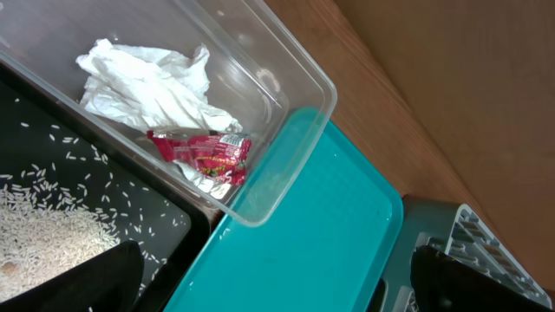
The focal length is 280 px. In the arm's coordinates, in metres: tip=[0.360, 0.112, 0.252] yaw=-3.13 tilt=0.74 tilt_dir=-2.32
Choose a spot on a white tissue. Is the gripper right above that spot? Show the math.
White tissue: pixel (147, 83)
Going straight down, the gripper lands at: (155, 196)
Gap right in the picture ≈ -0.018 m
Gap up in the picture ≈ 0.113 m
Picture right, in the arm's axes = (cos(yaw), sin(yaw)) = (cos(-3.13), sin(-3.13)) = (-1.000, -0.012)
Picture up, in the arm's axes = (-sin(yaw), cos(yaw)) = (0.012, -1.000)
Move = gap right · picture right + gap up · picture up = -0.018 · (-1.000, -0.012) + 0.113 · (0.012, -1.000) = (0.019, -0.113) m
Target = tip + move = (0.360, 0.112) + (0.019, -0.113) = (0.379, -0.001) m
Distance to move = √(0.019² + (-0.113)²) = 0.115 m
Lined up (within 0.02 m)? 0.115 ≥ 0.02, so no
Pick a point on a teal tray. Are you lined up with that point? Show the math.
Teal tray: pixel (301, 263)
Going straight down, the gripper lands at: (155, 196)
Gap right in the picture ≈ 0.202 m
Gap up in the picture ≈ -0.105 m
Picture right, in the arm's axes = (cos(yaw), sin(yaw)) = (cos(-3.13), sin(-3.13)) = (-1.000, -0.012)
Picture up, in the arm's axes = (-sin(yaw), cos(yaw)) = (0.012, -1.000)
Move = gap right · picture right + gap up · picture up = 0.202 · (-1.000, -0.012) + (-0.105) · (0.012, -1.000) = (-0.203, 0.103) m
Target = tip + move = (0.360, 0.112) + (-0.203, 0.103) = (0.157, 0.215) m
Distance to move = √((-0.203)² + 0.103²) = 0.228 m
Lined up (within 0.02 m)? 0.228 ≥ 0.02, so no
